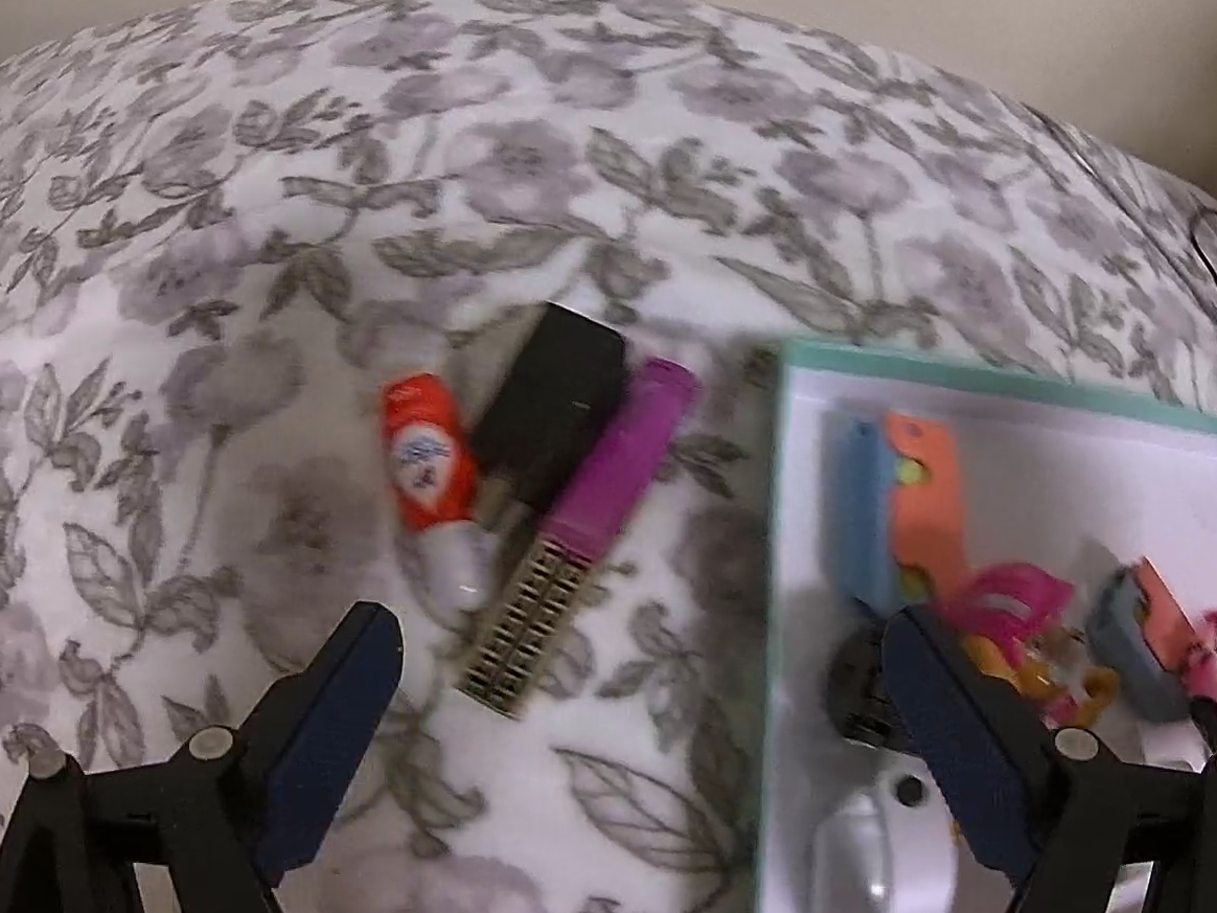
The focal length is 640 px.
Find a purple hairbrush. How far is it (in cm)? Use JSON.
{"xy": [602, 493], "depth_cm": 18.0}
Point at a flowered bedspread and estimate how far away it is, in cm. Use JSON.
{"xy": [97, 365], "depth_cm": 21.0}
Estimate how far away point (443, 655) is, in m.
0.182
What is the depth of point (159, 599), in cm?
17.5
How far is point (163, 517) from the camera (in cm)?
18.8
